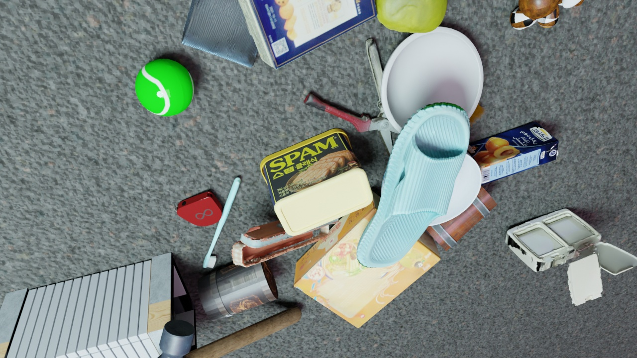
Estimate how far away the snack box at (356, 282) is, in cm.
75.5
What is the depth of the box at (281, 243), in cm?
67.1
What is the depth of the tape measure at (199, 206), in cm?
67.2
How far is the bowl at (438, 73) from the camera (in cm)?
61.8
